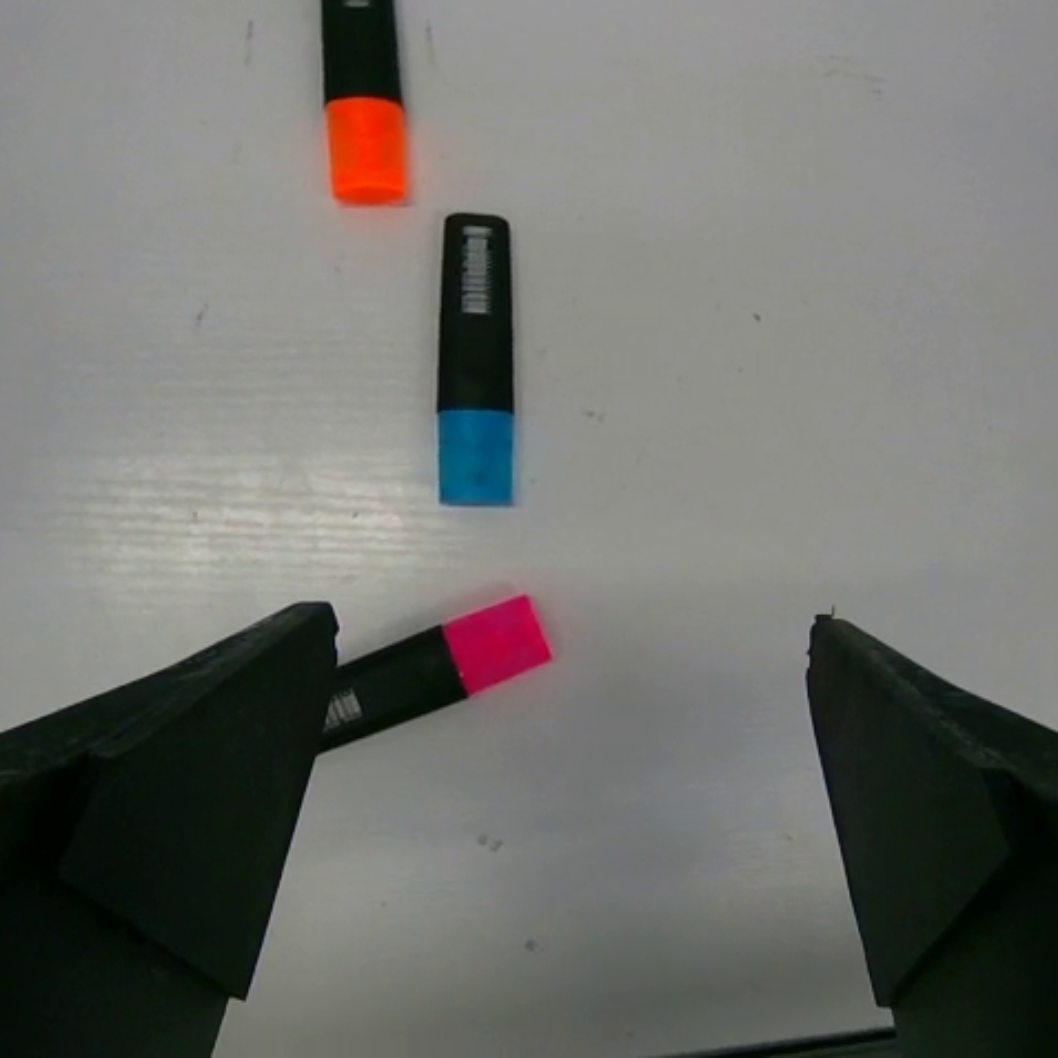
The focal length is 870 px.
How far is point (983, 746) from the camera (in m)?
0.087
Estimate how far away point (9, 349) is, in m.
0.288
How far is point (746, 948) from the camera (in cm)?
32.7
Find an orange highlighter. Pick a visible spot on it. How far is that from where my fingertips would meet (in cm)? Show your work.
Where the fingertips would meet: pixel (565, 631), depth ~ 14.9 cm
Orange highlighter: pixel (371, 103), depth ~ 30.2 cm
Forward = object depth - fingertip depth = 30.2 - 14.9 = 15.3 cm
Right of the fingertips ~ -7.4 cm
Down from the fingertips ~ -16.7 cm
Distance = sqrt(forward**2 + right**2 + down**2) = sqrt(15.3**2 + (-7.4)**2 + (-16.7)**2) = 23.8 cm
